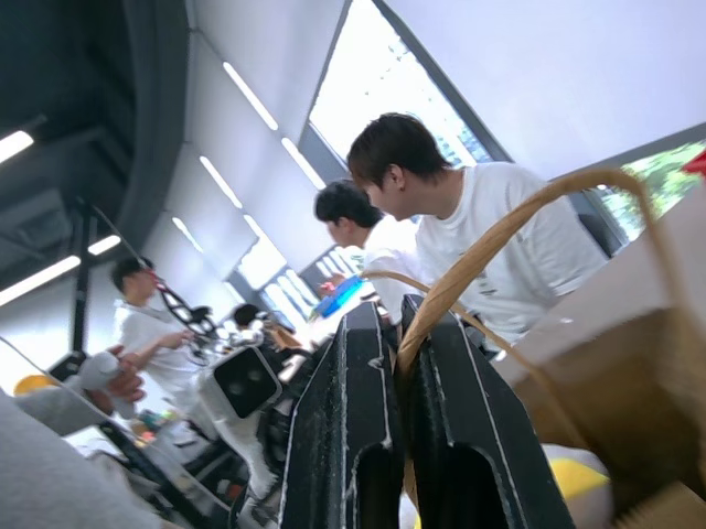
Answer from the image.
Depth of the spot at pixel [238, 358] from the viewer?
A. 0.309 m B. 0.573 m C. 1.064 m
A
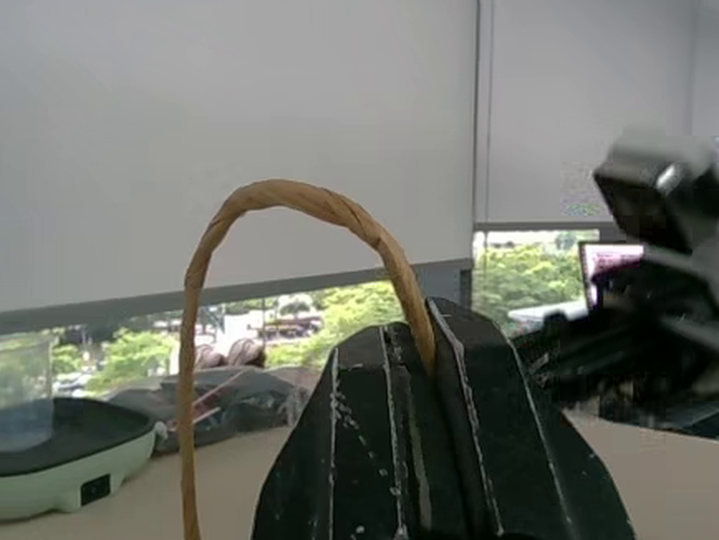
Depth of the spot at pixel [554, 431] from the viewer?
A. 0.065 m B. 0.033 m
A
